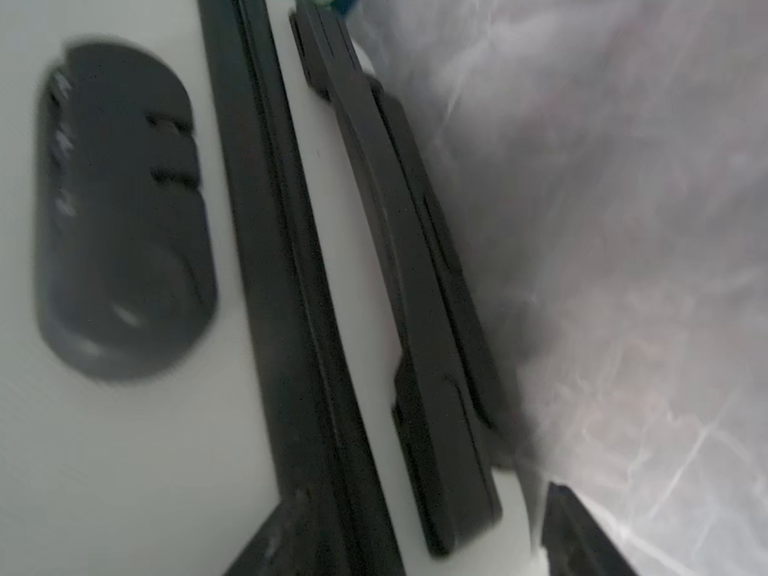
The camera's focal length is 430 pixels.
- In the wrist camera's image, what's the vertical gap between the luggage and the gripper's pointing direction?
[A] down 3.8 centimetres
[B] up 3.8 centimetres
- [B]
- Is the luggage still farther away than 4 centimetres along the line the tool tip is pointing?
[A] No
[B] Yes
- [A]
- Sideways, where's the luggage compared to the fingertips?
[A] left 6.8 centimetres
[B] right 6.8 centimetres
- [A]
